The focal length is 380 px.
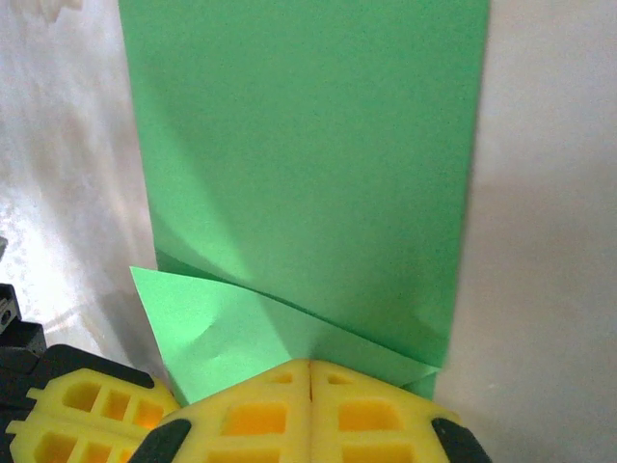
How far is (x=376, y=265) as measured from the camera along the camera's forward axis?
0.076 meters

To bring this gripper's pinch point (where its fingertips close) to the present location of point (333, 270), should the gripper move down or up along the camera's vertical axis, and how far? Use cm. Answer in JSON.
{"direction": "up", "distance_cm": 2.8}

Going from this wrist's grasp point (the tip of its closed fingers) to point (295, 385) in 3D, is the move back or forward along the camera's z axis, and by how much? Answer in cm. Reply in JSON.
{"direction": "back", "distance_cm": 1.8}

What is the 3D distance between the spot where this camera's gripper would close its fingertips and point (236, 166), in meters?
0.056

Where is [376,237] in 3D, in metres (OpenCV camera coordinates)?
(0.013, 0.000, 0.074)

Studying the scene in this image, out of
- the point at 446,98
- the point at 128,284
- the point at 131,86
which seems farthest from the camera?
the point at 128,284

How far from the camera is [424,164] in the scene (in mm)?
65

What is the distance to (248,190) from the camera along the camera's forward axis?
3.78 inches

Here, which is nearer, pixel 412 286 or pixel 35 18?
pixel 412 286

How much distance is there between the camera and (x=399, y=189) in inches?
2.71

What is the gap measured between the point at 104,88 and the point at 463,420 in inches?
5.87

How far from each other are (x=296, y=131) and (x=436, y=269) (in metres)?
0.041

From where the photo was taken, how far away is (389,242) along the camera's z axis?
7.3 centimetres

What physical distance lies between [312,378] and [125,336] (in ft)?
0.418

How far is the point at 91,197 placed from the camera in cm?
16.4

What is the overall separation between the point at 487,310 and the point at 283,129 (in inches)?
2.14

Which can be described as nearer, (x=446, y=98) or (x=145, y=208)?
(x=446, y=98)

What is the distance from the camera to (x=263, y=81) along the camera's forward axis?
85 millimetres

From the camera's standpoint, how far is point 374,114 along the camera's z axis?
6.9cm

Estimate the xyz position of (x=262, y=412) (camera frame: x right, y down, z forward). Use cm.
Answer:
(-0.9, 3.3, 7.1)

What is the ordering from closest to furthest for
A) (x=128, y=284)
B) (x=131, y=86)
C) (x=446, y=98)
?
1. (x=446, y=98)
2. (x=131, y=86)
3. (x=128, y=284)

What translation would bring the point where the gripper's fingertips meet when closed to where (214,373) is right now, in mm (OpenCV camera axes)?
(-31, 9, 29)

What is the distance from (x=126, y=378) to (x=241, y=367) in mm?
60

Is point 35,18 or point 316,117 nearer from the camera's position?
point 316,117

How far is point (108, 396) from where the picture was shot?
13.5 centimetres

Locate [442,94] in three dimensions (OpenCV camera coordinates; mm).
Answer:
(21, -23, 60)

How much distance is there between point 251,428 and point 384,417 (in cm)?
2.5
